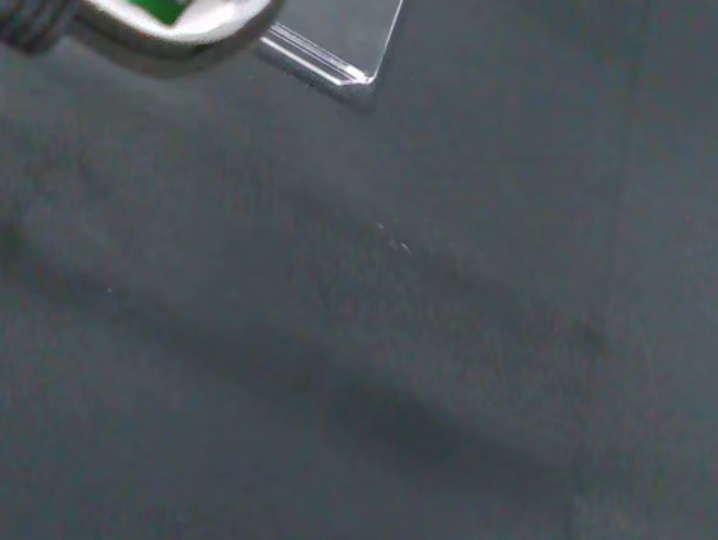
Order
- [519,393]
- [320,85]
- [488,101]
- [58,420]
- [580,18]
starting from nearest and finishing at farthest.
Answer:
[58,420]
[519,393]
[320,85]
[488,101]
[580,18]

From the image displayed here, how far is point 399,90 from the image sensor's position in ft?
1.374

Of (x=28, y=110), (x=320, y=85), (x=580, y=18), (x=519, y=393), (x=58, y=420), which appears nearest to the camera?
(x=58, y=420)

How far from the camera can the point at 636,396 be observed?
1.309ft

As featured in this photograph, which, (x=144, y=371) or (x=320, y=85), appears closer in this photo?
(x=144, y=371)

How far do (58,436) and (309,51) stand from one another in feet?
0.666

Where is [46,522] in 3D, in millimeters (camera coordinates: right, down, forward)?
(-92, 75, 271)

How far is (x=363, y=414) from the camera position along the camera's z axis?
1.097 ft

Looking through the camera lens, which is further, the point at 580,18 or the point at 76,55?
the point at 580,18

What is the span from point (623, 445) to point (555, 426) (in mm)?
35

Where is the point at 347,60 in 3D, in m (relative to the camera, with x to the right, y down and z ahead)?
(-0.005, -0.094, 0.411)

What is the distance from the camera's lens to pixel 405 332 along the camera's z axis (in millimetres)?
359

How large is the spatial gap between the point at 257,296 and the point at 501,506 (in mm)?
122

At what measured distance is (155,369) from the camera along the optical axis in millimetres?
307

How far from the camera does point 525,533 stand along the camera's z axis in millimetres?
342

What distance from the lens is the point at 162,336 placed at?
31.3 centimetres

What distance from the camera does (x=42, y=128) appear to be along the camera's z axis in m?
0.330

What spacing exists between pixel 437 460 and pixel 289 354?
0.069m

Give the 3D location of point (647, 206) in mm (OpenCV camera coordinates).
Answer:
(146, -33, 460)

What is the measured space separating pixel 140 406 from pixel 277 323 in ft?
0.198

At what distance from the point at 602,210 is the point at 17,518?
0.299 meters

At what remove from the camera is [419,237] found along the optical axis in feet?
1.262
